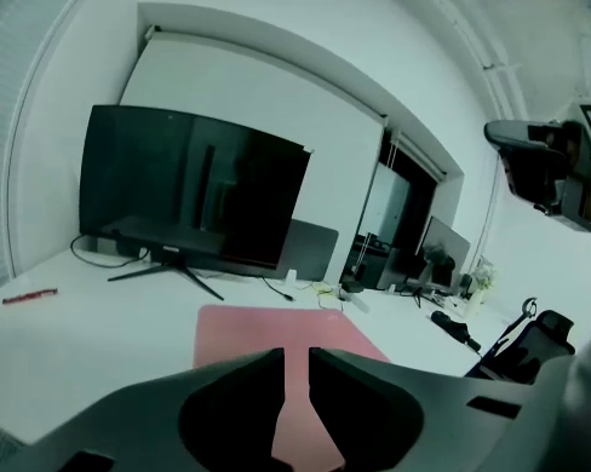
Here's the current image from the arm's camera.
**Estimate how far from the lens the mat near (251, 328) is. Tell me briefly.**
The mat near (251, 328) is at a depth of 39.7cm.

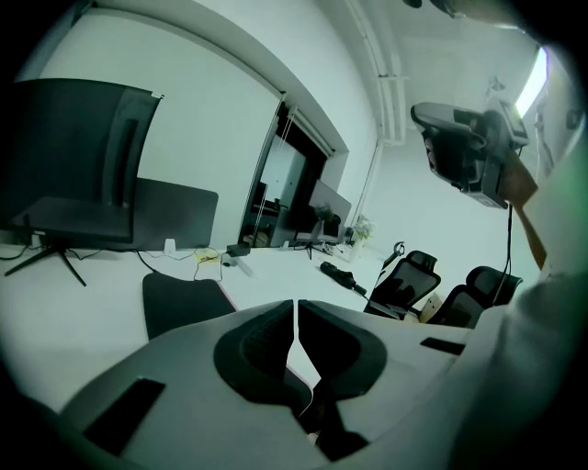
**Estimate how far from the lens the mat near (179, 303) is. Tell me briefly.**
The mat near (179, 303) is at a depth of 27.1cm.

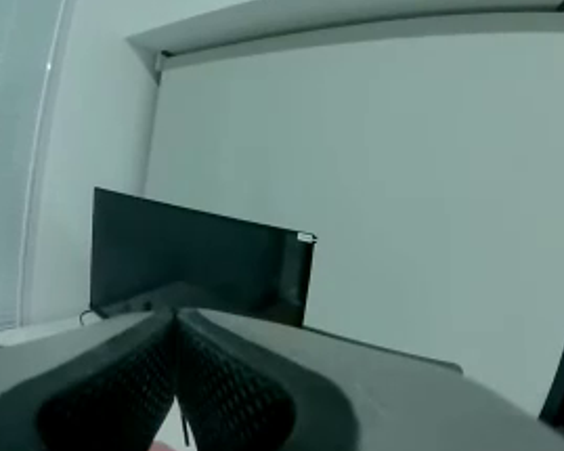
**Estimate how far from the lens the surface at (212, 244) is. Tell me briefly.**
The surface at (212, 244) is at a depth of 59.6cm.

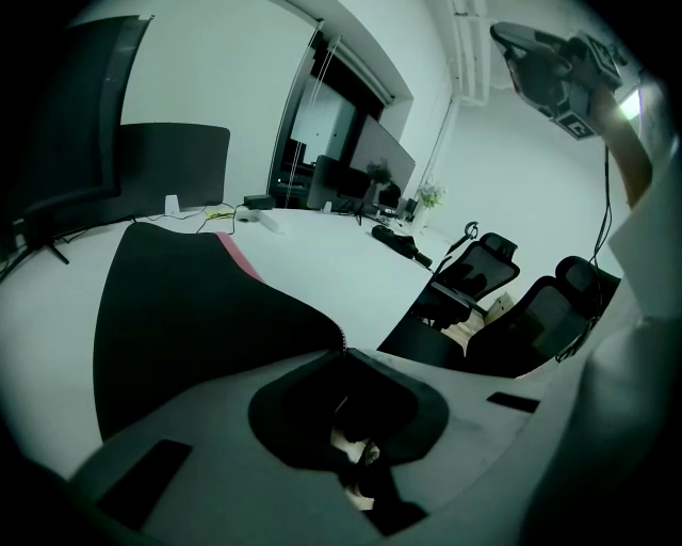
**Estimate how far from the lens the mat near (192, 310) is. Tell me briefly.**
The mat near (192, 310) is at a depth of 15.3cm.

